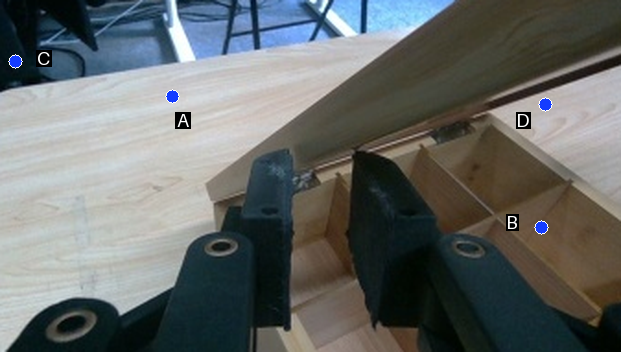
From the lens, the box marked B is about 29.5cm away.
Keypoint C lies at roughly 122.8cm from the camera.
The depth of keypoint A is 42.4cm.
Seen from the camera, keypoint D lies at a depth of 47.6cm.
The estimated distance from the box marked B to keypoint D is 24.3cm.
